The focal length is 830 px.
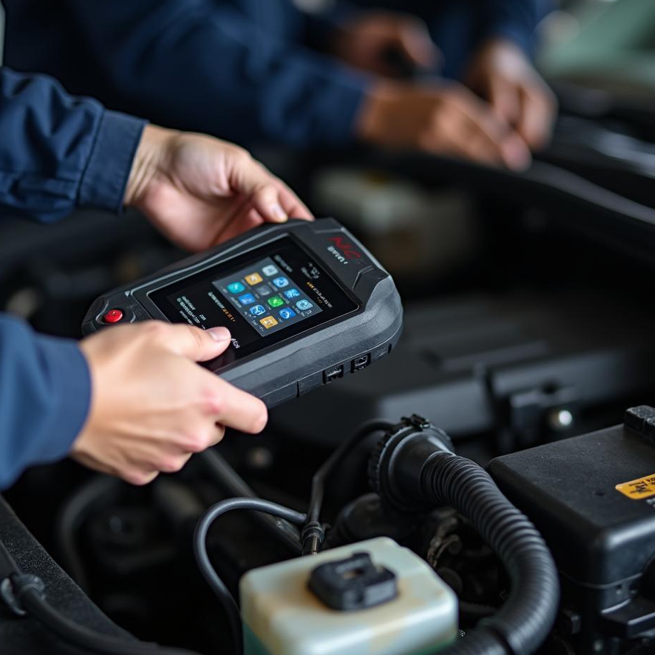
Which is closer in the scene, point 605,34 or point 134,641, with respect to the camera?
point 134,641

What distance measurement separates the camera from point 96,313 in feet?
2.36

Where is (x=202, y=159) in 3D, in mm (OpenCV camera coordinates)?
(-129, -173, 859)

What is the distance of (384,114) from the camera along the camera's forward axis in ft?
4.52

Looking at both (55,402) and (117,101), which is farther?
(117,101)

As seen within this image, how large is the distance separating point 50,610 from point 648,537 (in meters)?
0.39

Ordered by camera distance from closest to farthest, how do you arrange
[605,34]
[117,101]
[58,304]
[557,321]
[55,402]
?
[55,402] → [557,321] → [58,304] → [117,101] → [605,34]

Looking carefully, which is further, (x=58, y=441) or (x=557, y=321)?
(x=557, y=321)

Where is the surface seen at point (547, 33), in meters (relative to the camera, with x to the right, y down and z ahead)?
(0.59, -0.78, 2.21)

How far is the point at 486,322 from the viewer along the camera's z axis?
1023 millimetres

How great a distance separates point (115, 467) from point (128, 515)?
44 cm

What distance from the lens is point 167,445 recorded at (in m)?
0.57

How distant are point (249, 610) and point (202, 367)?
0.62 ft

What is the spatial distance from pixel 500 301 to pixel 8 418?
2.52ft

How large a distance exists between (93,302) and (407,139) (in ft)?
2.53

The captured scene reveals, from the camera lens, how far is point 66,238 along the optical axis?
4.40 ft

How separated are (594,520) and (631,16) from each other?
153 cm

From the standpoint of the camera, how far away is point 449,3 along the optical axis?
6.59ft

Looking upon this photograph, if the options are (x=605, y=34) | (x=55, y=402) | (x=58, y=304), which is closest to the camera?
(x=55, y=402)

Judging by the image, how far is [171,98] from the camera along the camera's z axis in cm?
141

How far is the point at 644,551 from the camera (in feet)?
1.77

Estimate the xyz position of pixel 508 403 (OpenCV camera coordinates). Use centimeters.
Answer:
(19, 8, 86)

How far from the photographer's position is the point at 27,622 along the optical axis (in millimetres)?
549
